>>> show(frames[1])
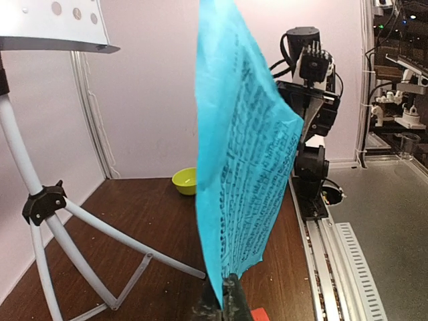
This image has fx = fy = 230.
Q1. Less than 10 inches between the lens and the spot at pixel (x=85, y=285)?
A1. No

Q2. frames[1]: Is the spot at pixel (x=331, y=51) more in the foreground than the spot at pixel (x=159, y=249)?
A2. No

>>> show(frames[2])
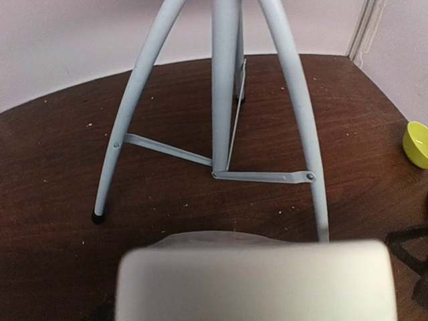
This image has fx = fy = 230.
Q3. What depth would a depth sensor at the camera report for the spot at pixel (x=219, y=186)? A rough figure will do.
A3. It's 13 inches away.

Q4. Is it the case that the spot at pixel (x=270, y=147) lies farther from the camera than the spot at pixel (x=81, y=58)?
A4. No

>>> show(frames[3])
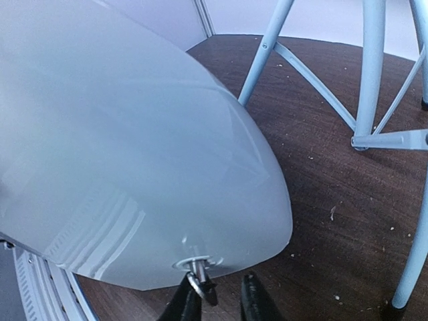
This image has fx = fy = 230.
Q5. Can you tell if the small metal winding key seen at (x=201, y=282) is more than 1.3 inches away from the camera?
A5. Yes

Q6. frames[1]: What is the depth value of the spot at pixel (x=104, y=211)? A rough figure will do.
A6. It's roughly 26 inches from the lens.

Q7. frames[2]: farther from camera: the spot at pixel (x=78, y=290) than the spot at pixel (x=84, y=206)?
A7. No

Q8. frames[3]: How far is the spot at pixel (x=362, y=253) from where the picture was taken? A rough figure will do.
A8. I'd estimate 7 inches.

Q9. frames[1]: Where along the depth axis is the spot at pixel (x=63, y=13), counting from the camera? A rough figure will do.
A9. Roughly 7 inches from the viewpoint.

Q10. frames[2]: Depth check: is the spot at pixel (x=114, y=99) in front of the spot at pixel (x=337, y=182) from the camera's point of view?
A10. No

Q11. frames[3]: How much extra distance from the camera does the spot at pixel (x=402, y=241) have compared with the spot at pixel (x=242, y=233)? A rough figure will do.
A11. Around 3 inches, I think.

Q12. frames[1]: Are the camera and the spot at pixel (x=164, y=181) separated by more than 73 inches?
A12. No

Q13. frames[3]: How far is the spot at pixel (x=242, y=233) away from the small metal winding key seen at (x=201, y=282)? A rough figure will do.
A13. That's roughly 1 inch.

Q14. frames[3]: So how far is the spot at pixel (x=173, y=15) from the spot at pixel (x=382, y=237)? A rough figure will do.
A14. I get 31 inches.

